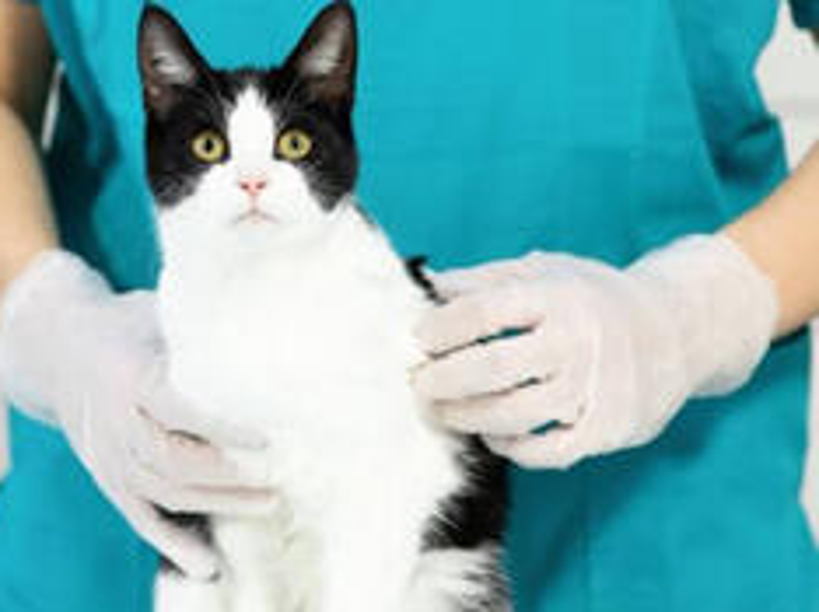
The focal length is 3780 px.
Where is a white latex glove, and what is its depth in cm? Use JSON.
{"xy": [593, 347], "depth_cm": 185.5}
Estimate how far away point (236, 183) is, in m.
1.719
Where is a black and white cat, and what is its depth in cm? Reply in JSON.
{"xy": [327, 421], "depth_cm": 176.7}
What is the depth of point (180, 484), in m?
1.836
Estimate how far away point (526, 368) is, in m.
1.819
